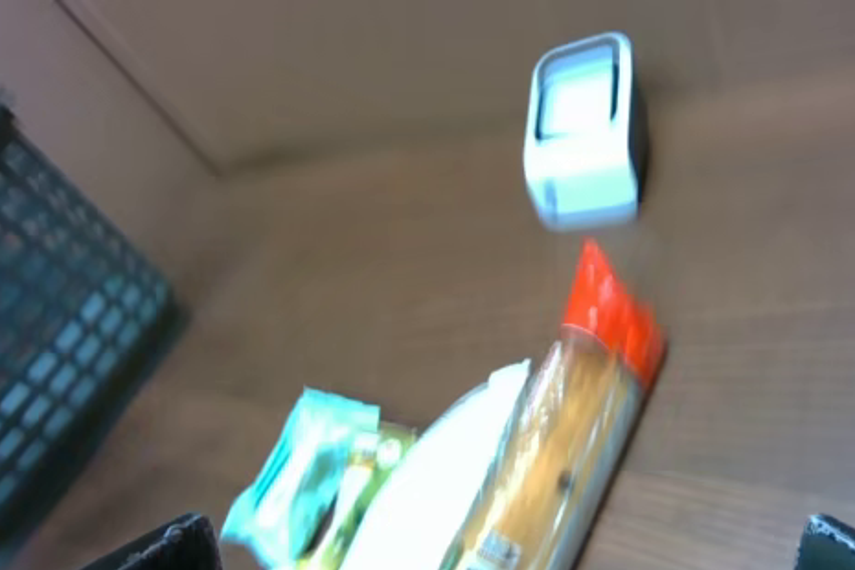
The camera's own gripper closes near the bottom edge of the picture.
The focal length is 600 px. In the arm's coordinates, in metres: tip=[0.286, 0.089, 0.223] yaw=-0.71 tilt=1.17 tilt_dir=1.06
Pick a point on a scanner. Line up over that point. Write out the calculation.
Scanner: pixel (585, 127)
Where the gripper would land: below the picture
Error right in the picture ≈ -0.012 m
Error up in the picture ≈ 0.390 m
Picture right, in the arm's axes = (cos(yaw), sin(yaw)) = (cos(-0.71), sin(-0.71)) = (0.758, -0.652)
Picture up, in the arm's axes = (-sin(yaw), cos(yaw)) = (0.652, 0.758)
Move = error right × picture right + error up × picture up = -0.012 × (0.758, -0.652) + 0.390 × (0.652, 0.758) = (0.245, 0.303) m
Goal = tip + move = (0.286, 0.089) + (0.245, 0.303) = (0.531, 0.392) m
Distance to move = √(0.245² + 0.303²) = 0.390 m
Lined up before moving (within 0.02 m)? 0.390 ≥ 0.02, so no
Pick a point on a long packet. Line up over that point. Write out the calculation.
Long packet: pixel (554, 458)
Where the gripper would land: below the picture
Error right in the picture ≈ -0.057 m
Error up in the picture ≈ 0.118 m
Picture right, in the arm's axes = (cos(yaw), sin(yaw)) = (cos(-0.71), sin(-0.71)) = (0.758, -0.652)
Picture up, in the arm's axes = (-sin(yaw), cos(yaw)) = (0.652, 0.758)
Move = error right × picture right + error up × picture up = -0.057 × (0.758, -0.652) + 0.118 × (0.652, 0.758) = (0.034, 0.127) m
Goal = tip + move = (0.286, 0.089) + (0.034, 0.127) = (0.320, 0.216) m
Distance to move = √(0.034² + 0.127²) = 0.131 m
Lined up before moving (within 0.02 m)? 0.131 ≥ 0.02, so no
